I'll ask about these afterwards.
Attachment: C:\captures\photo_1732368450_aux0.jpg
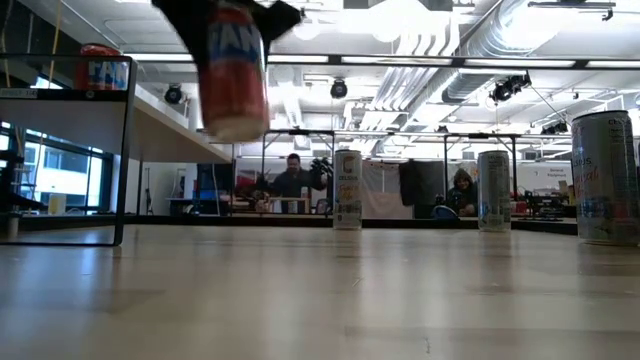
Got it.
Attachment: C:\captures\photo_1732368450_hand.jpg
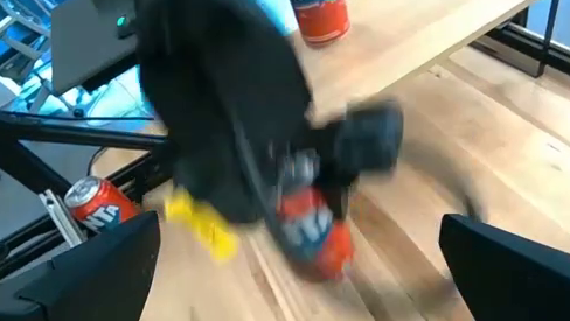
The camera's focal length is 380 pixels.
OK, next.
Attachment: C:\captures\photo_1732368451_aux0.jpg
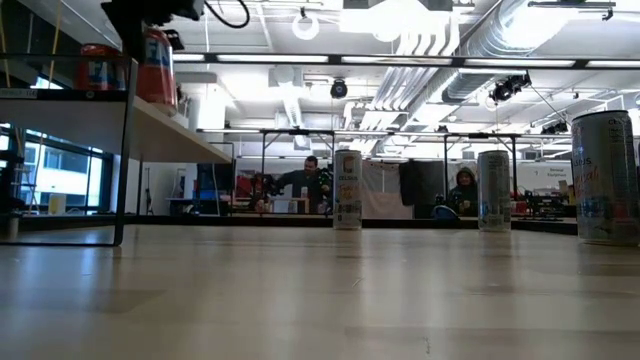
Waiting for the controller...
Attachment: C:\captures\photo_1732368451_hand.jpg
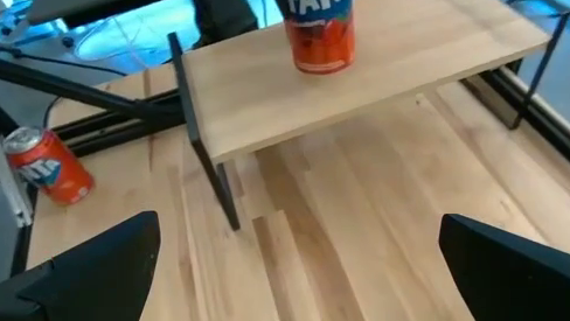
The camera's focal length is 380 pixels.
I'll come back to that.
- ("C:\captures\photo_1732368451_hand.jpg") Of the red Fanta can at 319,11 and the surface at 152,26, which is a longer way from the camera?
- The surface at 152,26.
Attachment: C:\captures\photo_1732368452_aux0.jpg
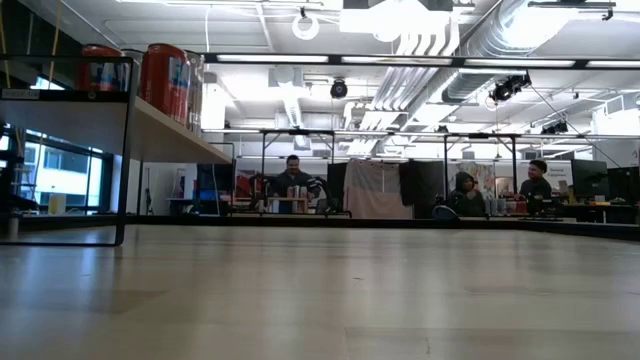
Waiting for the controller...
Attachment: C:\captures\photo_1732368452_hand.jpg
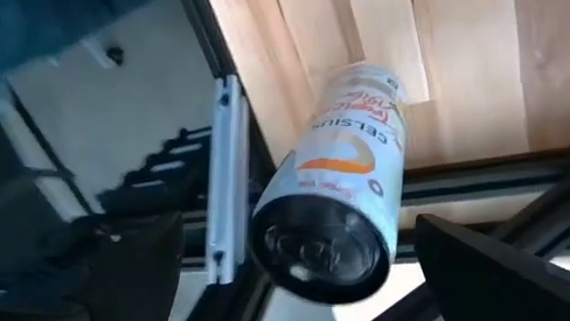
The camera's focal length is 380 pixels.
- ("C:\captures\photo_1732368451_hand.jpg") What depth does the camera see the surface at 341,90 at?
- The camera is 16.4 inches from the surface at 341,90.
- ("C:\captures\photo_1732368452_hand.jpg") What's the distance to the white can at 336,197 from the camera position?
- The depth is 5.3 inches.
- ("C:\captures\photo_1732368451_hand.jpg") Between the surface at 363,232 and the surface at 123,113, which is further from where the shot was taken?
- I think the surface at 123,113.
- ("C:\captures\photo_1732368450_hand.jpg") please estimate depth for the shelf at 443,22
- Approximately 17.9 inches.
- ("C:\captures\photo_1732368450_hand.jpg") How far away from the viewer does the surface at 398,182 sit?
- The surface at 398,182 sits about 20.1 inches away.
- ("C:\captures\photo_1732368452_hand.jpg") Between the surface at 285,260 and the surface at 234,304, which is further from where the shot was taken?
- The farther one is the surface at 234,304.
